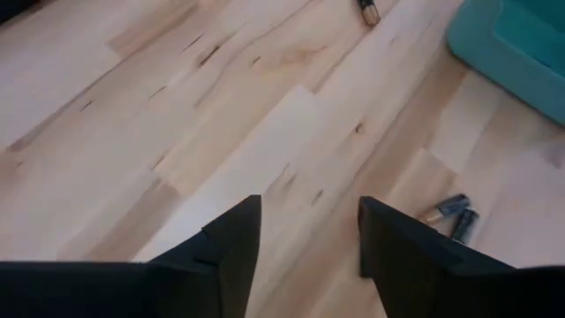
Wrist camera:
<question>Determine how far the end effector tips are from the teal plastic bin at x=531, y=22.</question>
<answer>approximately 42.4 centimeters</answer>
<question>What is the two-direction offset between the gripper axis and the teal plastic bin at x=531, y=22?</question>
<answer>29.2 centimeters right; 9.8 centimeters up</answer>
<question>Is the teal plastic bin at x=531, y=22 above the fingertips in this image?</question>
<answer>yes</answer>
